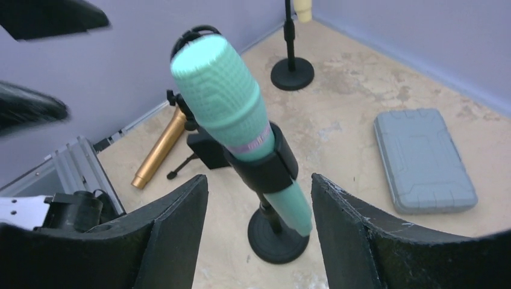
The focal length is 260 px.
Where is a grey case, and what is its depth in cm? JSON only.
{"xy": [430, 183], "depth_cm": 42.5}
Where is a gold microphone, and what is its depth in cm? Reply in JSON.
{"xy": [175, 129], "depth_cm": 59.5}
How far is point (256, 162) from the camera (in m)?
0.197
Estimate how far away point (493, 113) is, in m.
0.525
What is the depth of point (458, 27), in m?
0.517
